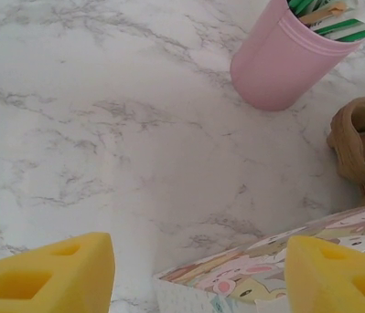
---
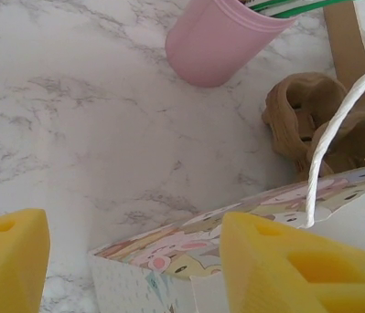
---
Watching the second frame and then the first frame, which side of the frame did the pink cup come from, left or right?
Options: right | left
left

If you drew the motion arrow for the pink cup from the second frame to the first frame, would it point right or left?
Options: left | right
right

